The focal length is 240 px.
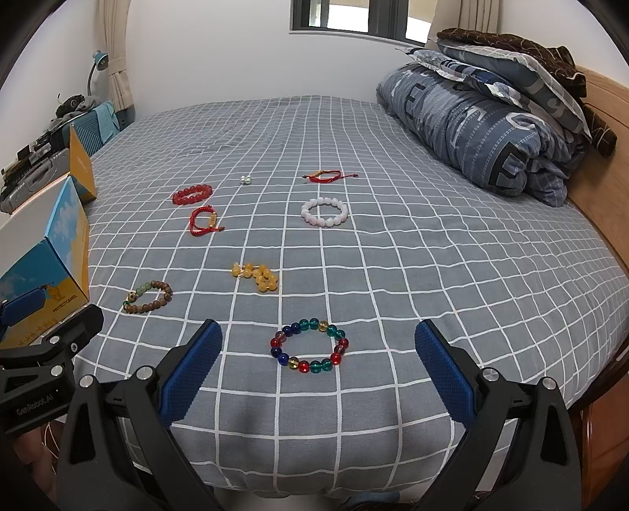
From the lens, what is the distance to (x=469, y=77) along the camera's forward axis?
42.0cm

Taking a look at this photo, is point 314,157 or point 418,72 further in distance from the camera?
point 418,72

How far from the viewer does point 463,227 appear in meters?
0.350

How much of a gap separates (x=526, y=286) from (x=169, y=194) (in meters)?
0.643

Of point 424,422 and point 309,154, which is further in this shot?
point 309,154

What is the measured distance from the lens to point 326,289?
0.258m

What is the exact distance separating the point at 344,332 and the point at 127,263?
30.2 cm

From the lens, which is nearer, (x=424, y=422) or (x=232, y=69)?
(x=424, y=422)

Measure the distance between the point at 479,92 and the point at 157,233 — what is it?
0.841 meters

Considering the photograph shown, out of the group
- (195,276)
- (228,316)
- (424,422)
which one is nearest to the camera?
(424,422)

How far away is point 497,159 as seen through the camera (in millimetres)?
411

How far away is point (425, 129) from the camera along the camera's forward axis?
67.4cm

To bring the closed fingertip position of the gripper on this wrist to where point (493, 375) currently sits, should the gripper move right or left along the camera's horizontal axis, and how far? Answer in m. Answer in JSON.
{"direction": "right", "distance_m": 0.059}

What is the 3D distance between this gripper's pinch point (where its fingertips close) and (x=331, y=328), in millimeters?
95

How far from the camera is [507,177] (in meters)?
0.415

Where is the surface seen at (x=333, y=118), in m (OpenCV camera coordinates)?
(0.047, -0.561, 0.871)

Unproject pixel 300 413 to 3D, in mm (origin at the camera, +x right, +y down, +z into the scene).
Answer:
(-16, 120, 157)

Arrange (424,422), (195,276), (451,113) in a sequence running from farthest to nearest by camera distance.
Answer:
(451,113) → (195,276) → (424,422)

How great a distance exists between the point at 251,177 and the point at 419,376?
17.92 inches

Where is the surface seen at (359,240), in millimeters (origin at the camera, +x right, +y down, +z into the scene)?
(50, -20, 320)

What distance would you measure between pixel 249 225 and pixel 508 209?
52.8 cm

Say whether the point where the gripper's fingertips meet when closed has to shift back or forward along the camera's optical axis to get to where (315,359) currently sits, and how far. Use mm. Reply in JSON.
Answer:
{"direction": "forward", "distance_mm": 67}

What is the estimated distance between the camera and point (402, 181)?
0.475m

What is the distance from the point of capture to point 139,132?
81.3cm

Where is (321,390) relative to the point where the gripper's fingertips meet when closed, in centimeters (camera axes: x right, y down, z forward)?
(-0.1, 7.1, 4.4)

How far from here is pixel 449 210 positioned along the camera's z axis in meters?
0.386

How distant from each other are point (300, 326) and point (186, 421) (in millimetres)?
138
